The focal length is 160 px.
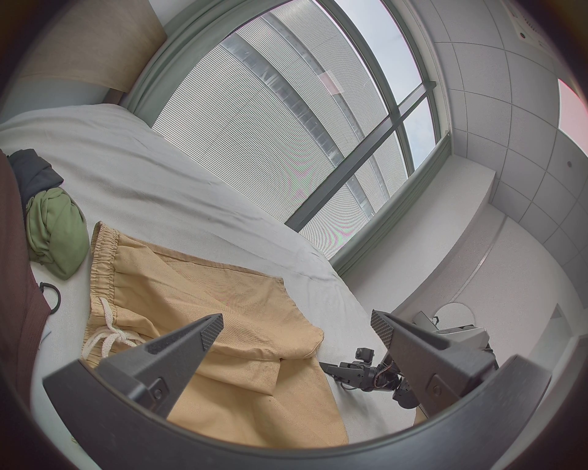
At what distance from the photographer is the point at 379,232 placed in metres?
1.87

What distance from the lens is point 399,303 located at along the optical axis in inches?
61.18

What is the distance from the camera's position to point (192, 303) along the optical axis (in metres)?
0.16

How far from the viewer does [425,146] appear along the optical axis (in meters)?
1.67

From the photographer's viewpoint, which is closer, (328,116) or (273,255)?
(273,255)

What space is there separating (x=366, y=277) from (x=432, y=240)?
3.186ft

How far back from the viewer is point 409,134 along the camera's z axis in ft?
4.76

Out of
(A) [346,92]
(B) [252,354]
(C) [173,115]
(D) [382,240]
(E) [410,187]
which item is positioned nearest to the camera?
(B) [252,354]

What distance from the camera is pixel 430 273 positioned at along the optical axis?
1.46 m

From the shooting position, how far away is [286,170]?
126.3cm

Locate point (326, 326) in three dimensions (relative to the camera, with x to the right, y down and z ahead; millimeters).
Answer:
(109, 304, 484)

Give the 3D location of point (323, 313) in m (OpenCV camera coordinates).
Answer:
(0.112, 0.290, 0.552)

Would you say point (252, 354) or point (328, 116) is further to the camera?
point (328, 116)

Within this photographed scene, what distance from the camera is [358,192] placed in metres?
1.58

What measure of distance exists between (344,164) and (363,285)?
148.2 cm

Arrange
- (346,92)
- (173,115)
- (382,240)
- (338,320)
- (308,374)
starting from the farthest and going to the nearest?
(382,240) > (346,92) > (173,115) > (338,320) > (308,374)

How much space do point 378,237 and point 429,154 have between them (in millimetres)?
1374

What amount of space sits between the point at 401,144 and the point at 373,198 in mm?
758

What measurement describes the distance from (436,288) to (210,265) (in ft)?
9.42

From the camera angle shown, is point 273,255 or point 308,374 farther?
point 273,255

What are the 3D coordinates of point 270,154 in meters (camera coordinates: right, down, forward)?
(-0.180, -0.618, 1.132)

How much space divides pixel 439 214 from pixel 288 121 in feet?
6.93

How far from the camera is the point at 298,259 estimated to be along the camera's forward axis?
2.767 feet
